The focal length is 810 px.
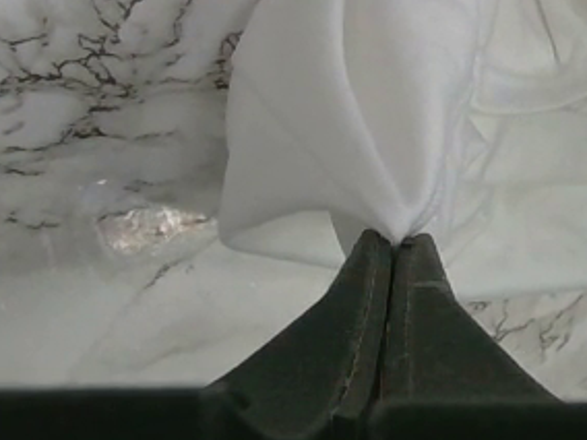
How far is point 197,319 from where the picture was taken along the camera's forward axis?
0.237 m

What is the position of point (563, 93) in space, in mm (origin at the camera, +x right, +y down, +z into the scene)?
(91, -42, 261)

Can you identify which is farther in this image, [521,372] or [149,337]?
[149,337]

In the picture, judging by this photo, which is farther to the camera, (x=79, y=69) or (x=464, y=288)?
(x=464, y=288)

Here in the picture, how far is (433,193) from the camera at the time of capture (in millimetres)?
151

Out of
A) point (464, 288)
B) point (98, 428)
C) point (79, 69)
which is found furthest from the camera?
point (464, 288)

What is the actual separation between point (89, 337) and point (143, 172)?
45mm

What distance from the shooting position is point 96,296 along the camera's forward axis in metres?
0.222

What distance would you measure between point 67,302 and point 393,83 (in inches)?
4.03

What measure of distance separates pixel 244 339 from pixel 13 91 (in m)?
0.094

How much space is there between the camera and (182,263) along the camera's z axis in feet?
0.760

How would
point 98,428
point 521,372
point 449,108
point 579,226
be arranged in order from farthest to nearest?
point 579,226 → point 449,108 → point 521,372 → point 98,428

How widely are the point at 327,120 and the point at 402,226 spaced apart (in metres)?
0.035

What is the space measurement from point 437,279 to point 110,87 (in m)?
0.125

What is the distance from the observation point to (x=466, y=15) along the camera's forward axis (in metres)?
0.204

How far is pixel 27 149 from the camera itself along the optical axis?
20.6 centimetres

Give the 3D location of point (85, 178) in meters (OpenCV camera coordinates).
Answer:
(-0.051, -0.011, 0.214)

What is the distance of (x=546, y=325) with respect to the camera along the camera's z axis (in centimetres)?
31.1

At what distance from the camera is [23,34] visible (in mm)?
200

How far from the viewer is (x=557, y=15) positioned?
260 millimetres

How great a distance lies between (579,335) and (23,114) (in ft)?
0.744

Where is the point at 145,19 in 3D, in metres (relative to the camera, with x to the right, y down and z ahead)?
(-0.037, -0.052, 0.213)

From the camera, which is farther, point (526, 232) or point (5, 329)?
point (526, 232)
